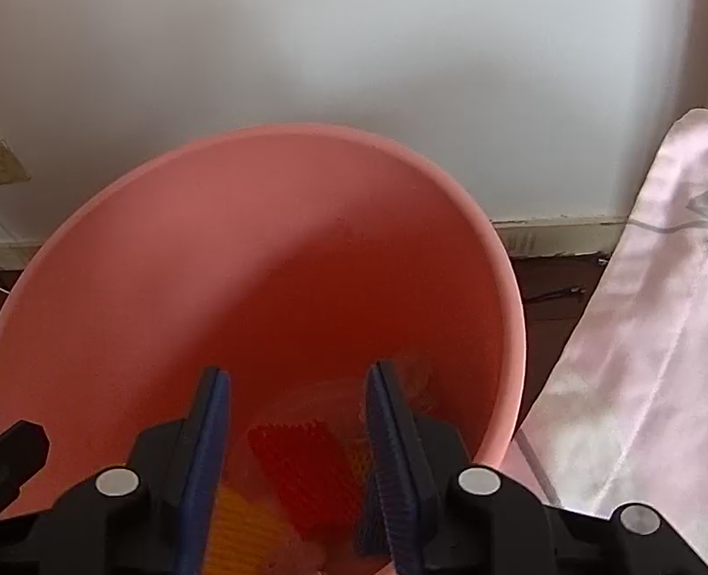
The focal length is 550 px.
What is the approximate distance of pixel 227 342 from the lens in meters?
0.33

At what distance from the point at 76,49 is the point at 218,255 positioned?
1.548 ft

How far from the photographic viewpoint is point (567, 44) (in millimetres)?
515

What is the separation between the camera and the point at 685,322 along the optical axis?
0.621 ft

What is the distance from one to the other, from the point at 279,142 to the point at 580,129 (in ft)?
1.61

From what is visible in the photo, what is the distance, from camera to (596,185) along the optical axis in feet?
2.23

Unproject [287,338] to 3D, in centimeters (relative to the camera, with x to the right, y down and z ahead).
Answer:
(-4.2, 3.3, 34.5)

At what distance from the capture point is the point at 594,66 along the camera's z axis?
1.742ft

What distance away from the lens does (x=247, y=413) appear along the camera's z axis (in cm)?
36.8

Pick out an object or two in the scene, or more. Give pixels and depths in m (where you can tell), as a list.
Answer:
- pink plastic basin [80, 311]: 0.250 m
- yellow foam net [235, 537]
- red foam net [297, 466]

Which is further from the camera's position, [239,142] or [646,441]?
[239,142]

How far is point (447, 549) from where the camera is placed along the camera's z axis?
7.5 centimetres

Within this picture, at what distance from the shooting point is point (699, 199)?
8.57 inches

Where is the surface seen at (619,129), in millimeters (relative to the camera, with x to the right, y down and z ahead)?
(332, -184, 597)

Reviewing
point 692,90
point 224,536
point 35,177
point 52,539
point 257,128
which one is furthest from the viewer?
point 35,177

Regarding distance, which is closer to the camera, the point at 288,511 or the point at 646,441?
the point at 646,441

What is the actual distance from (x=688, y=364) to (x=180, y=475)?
18.5 centimetres

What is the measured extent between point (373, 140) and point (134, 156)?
1.963 feet
